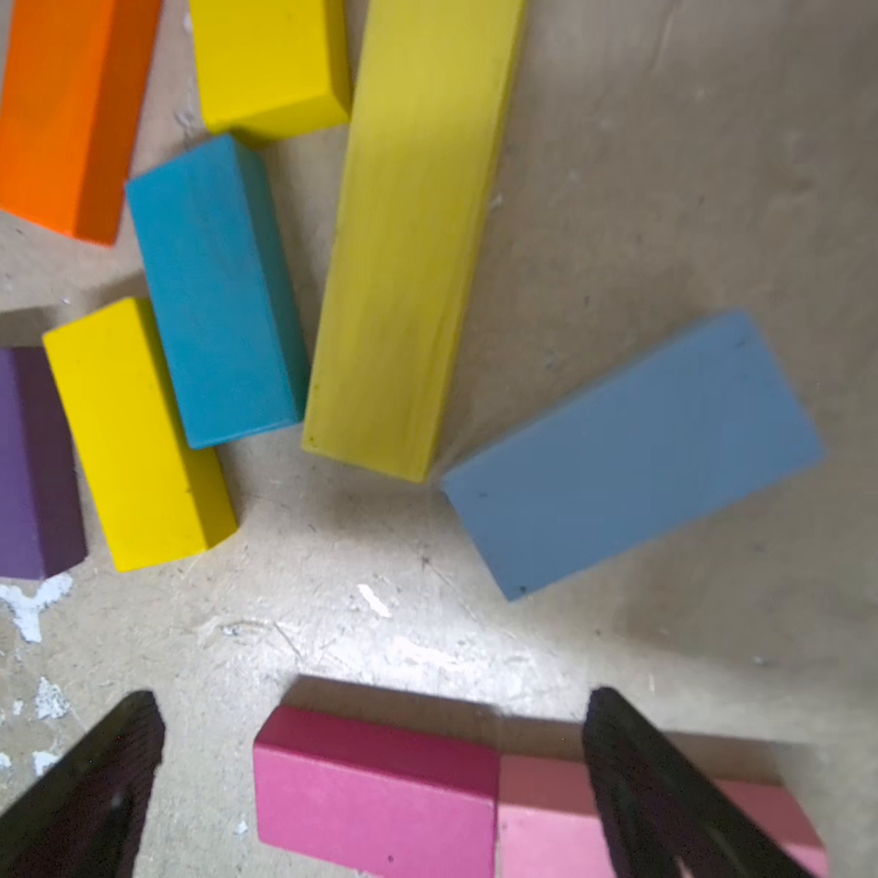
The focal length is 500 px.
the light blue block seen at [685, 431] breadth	0.03m
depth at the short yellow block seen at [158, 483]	0.12m
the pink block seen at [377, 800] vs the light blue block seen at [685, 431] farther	the pink block
